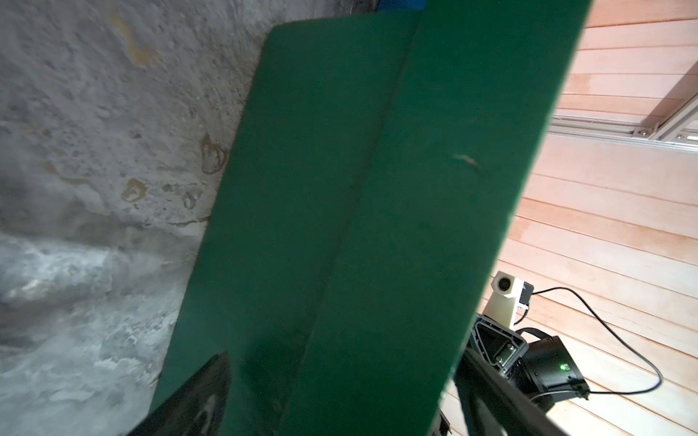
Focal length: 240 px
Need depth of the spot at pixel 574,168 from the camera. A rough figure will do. ~68 cm
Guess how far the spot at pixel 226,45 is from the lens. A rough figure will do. ~10 cm
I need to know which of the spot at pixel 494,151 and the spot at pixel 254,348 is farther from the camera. the spot at pixel 254,348
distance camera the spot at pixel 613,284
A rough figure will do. ~61 cm
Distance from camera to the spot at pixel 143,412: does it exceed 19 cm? nope
